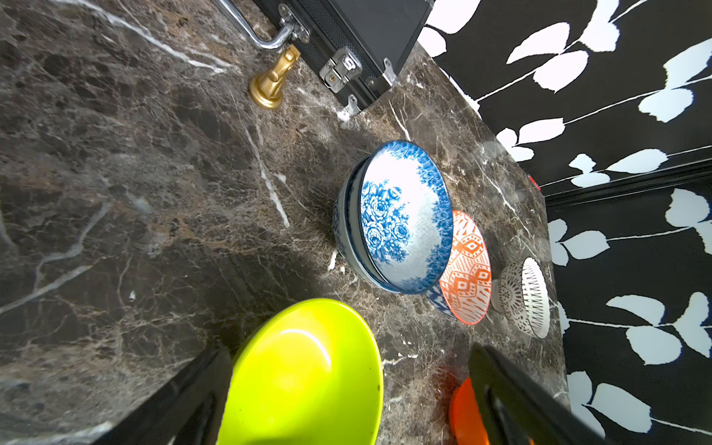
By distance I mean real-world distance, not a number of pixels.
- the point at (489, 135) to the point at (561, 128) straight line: 17.9cm.
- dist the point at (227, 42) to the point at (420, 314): 32.5cm.
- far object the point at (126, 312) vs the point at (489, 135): The point at (489, 135).
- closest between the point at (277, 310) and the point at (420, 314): The point at (277, 310).
